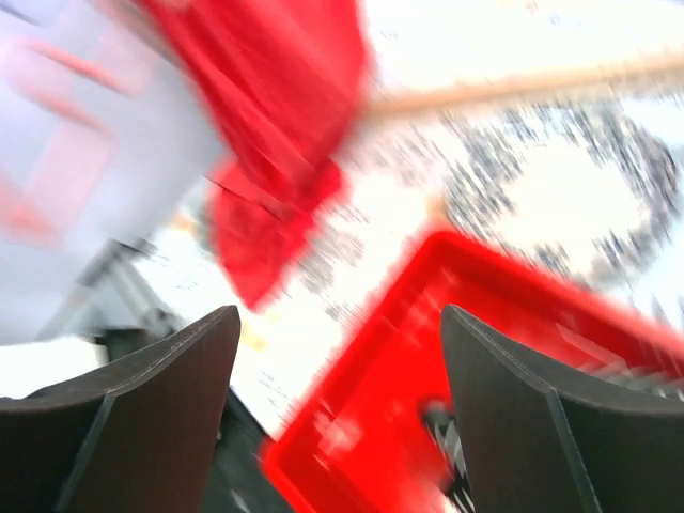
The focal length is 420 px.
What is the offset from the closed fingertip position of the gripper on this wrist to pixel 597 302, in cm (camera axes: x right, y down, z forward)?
(20.2, 1.4, 17.7)

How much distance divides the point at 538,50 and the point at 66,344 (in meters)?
0.646

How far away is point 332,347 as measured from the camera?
1.605ft

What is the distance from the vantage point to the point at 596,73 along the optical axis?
18.79 inches

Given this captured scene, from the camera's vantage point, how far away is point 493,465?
0.096 m

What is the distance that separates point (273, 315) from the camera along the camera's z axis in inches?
21.26

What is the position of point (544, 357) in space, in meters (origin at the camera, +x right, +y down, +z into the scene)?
(0.046, 0.022, 0.095)

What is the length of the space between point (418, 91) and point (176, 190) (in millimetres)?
456

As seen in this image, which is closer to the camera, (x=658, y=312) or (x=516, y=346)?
(x=516, y=346)

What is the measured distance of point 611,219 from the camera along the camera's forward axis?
1.352 feet

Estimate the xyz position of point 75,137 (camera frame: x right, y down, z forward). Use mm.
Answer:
(-387, -180, 602)

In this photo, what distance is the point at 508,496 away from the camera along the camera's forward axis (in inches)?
3.48

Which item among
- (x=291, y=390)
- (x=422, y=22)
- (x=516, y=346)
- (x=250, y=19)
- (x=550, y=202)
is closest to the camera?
(x=516, y=346)

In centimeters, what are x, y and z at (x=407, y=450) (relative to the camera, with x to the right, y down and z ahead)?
(6.4, 18.6, 41.0)

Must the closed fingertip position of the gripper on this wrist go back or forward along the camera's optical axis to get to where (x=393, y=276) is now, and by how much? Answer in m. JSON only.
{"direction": "forward", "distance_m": 0.258}

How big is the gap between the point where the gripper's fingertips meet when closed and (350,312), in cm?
35.1

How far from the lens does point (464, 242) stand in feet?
1.282

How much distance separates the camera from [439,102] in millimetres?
551

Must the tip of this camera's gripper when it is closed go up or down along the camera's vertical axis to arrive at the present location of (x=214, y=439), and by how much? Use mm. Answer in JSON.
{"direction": "down", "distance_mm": 33}

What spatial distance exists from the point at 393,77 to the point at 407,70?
2.2 cm

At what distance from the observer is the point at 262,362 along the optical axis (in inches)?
20.44

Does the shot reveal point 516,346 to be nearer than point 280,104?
Yes

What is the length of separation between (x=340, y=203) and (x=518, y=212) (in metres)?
0.226

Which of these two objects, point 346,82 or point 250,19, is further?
point 346,82

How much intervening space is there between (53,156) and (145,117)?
0.466ft

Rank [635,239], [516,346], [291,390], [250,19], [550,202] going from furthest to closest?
[291,390], [550,202], [635,239], [250,19], [516,346]
